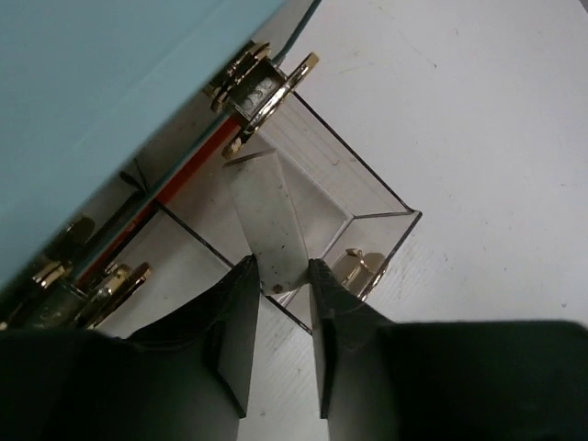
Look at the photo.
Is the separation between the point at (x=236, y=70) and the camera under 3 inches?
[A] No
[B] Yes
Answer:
A
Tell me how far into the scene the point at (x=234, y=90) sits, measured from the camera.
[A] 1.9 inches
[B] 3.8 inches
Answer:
B
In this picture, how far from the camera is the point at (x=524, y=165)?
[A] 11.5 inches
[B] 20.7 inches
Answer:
A
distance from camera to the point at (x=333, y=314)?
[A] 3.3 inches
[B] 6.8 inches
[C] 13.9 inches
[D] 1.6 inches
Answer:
A
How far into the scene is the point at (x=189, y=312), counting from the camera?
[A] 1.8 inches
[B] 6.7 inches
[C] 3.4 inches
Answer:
C
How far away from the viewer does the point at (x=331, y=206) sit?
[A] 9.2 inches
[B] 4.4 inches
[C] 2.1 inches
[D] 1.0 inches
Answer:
A
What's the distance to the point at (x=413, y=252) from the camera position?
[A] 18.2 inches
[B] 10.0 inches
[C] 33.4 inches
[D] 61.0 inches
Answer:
B
